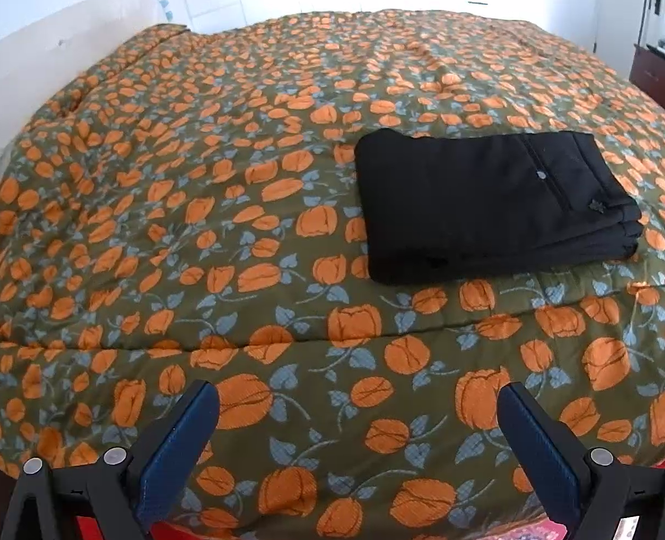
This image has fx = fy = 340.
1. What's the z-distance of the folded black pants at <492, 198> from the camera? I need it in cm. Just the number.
33.1
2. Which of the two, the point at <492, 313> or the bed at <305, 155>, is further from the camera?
bed at <305, 155>
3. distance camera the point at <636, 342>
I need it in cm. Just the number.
21.3
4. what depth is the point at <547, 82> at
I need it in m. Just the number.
0.594
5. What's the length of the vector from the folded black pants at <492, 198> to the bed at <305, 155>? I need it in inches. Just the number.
11.0
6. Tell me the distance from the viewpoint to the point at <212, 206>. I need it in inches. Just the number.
17.6
